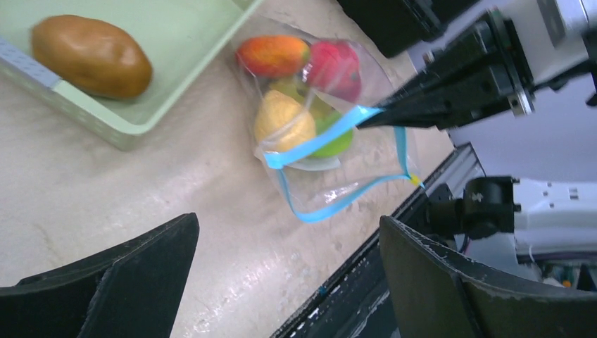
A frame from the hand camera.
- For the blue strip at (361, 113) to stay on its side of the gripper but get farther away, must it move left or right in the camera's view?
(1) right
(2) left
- (1)
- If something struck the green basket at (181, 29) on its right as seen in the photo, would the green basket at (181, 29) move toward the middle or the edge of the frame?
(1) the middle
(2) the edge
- (2)
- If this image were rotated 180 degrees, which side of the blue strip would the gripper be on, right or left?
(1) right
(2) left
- (1)
